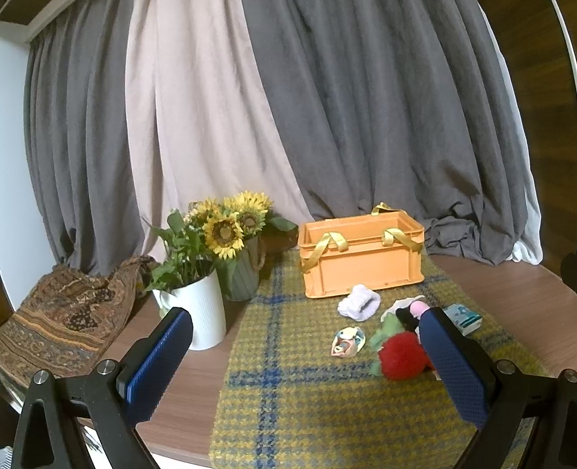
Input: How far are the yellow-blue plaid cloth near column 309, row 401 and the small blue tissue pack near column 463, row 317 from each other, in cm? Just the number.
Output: 30.2
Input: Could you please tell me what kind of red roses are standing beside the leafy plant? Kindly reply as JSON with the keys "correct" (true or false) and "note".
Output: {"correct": false, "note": "The flowers beside the leafy plant are yellow sunflowers, not red roses."}
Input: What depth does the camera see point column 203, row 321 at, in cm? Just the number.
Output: 49.1
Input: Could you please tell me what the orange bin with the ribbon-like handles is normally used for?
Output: It is normally used for storing and carrying things.
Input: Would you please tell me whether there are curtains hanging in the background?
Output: Yes, there are long curtains hanging in the background.
